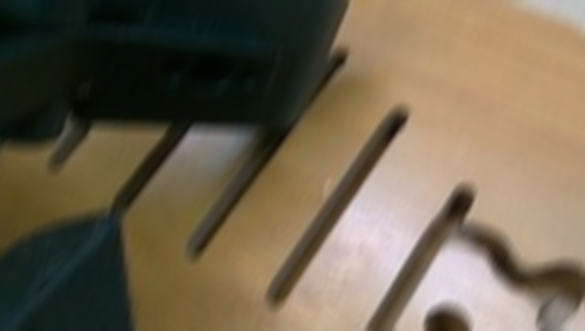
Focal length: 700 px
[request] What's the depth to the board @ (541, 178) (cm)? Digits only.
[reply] 8.7
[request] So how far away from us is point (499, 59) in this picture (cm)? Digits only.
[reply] 9.7
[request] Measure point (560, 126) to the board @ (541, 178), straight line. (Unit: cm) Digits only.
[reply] 0.8
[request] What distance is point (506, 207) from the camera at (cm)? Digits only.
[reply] 8.7
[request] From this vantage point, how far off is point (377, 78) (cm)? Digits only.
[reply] 9.9
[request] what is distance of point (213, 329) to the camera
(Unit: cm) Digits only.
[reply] 8.9
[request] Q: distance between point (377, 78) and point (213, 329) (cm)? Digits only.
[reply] 4.1
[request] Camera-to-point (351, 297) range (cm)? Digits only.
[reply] 8.6
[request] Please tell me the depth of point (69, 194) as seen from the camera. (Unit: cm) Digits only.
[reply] 10.3
